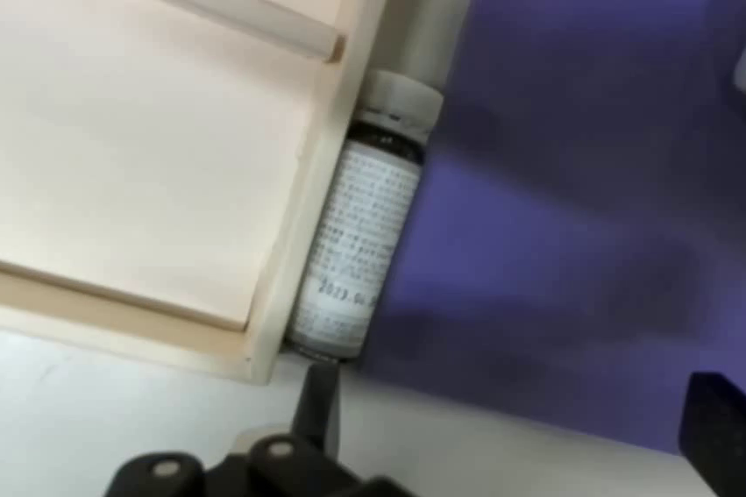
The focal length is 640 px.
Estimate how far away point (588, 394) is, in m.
0.225
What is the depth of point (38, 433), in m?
0.187
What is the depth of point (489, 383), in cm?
21.6
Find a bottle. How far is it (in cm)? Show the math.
Pixel: (373, 187)
Edges: (325, 206), (401, 230)
Apparent size = √((401 - 325)² + (230 - 206)²) = 80 px
Real size ≈ 2.2 cm
Distance = focal length × real size / apparent size = 640 × 2.2 / 80 = 17.6 cm
